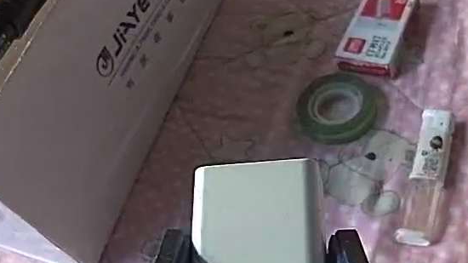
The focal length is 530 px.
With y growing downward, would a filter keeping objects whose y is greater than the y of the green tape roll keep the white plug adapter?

yes

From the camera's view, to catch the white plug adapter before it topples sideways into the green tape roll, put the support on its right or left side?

right

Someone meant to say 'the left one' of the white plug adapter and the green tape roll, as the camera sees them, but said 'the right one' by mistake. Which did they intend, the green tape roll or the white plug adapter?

the white plug adapter

